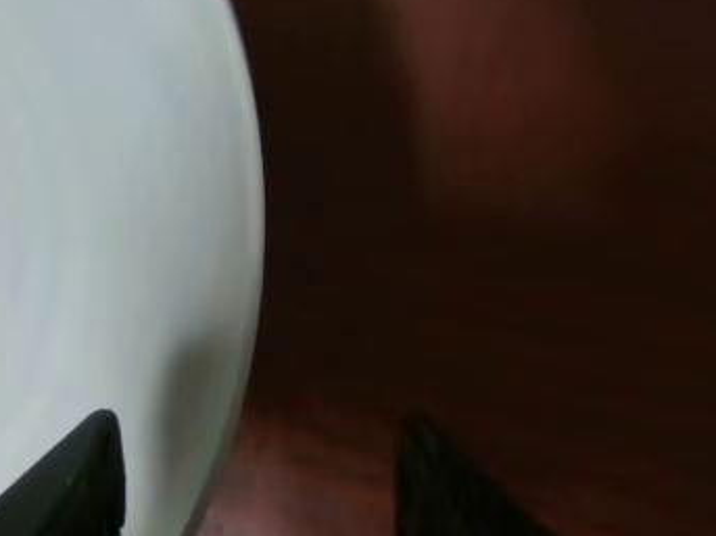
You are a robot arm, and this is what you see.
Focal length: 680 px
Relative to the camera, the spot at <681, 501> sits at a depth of 143 mm.
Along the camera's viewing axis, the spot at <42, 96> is 120 mm out.
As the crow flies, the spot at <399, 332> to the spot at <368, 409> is 17 mm.
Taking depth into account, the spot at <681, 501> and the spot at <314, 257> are 84 mm apart.
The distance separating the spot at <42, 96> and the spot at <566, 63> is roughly 109 mm.
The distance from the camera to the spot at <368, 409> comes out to 141 mm.
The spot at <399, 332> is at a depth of 143 mm.
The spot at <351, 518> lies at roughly 139 mm from the camera.
